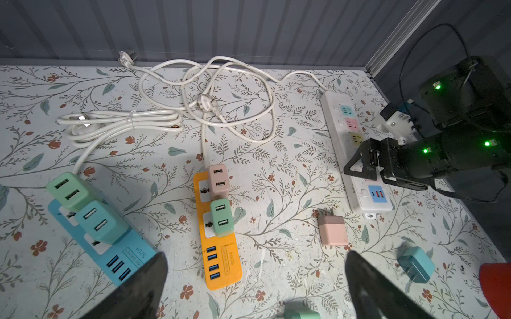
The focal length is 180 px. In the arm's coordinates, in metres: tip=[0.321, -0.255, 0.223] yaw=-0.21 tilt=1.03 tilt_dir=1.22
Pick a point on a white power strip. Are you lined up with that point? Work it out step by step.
White power strip: pixel (368, 198)
Spot straight below the gripper: (224, 272)
Offset right in the picture ≈ 0.271 m
Offset up in the picture ≈ 0.114 m
Picture right, in the arm's axes = (cos(yaw), sin(yaw)) = (cos(-0.21), sin(-0.21)) = (0.978, -0.208)
Picture up, in the arm's axes = (-sin(yaw), cos(yaw)) = (0.208, 0.978)
Move = offset right · picture right + offset up · picture up = 0.271 · (0.978, -0.208) + 0.114 · (0.208, 0.978) = (0.289, 0.055) m
New position = tip + move = (0.321, -0.255) + (0.289, 0.055) = (0.610, -0.200) m
Distance to move = √(0.289² + 0.055²) = 0.294 m
Lined up (within 0.02 m)? 0.294 ≥ 0.02, so no
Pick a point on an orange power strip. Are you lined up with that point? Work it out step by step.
Orange power strip: pixel (221, 255)
Spot straight below the gripper: (224, 272)
Offset right in the picture ≈ -0.006 m
Offset up in the picture ≈ 0.019 m
Picture right, in the arm's axes = (cos(yaw), sin(yaw)) = (cos(-0.21), sin(-0.21)) = (0.978, -0.208)
Picture up, in the arm's axes = (-sin(yaw), cos(yaw)) = (0.208, 0.978)
Move = offset right · picture right + offset up · picture up = -0.006 · (0.978, -0.208) + 0.019 · (0.208, 0.978) = (-0.002, 0.020) m
New position = tip + move = (0.321, -0.255) + (-0.002, 0.020) = (0.319, -0.235) m
Distance to move = √((-0.002)² + 0.020²) = 0.02010 m
Lined up (within 0.02 m)? 0.02010 ≥ 0.02, so no
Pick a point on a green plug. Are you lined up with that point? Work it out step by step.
Green plug: pixel (221, 205)
Spot straight below the gripper: (224, 272)
Offset right in the picture ≈ -0.014 m
Offset up in the picture ≈ 0.071 m
Picture right, in the arm's axes = (cos(yaw), sin(yaw)) = (cos(-0.21), sin(-0.21)) = (0.978, -0.208)
Picture up, in the arm's axes = (-sin(yaw), cos(yaw)) = (0.208, 0.978)
Move = offset right · picture right + offset up · picture up = -0.014 · (0.978, -0.208) + 0.071 · (0.208, 0.978) = (0.001, 0.072) m
New position = tip + move = (0.321, -0.255) + (0.001, 0.072) = (0.322, -0.183) m
Distance to move = √(0.001² + 0.072²) = 0.072 m
Lined up (within 0.02 m)? 0.072 ≥ 0.02, so no
